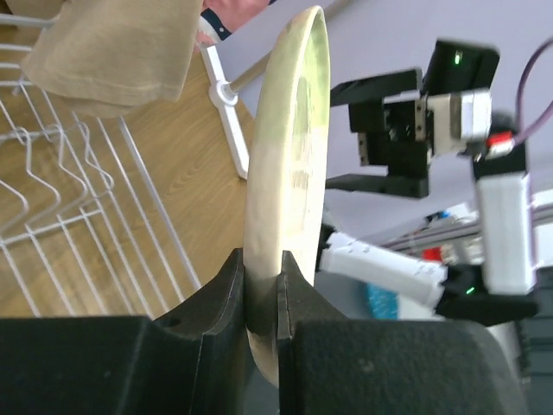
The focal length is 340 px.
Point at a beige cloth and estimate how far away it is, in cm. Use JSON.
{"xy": [112, 56], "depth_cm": 27.2}
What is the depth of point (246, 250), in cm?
11.4
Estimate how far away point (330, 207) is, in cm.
95.7
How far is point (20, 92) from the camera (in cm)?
40.5
